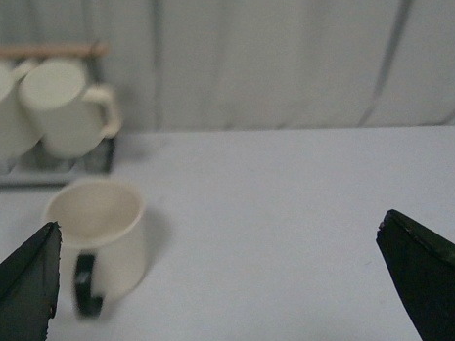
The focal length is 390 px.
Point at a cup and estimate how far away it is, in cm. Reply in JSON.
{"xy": [98, 212], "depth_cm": 43.0}
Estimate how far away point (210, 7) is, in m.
0.516
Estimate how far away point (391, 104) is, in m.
0.618
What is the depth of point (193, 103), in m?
0.619
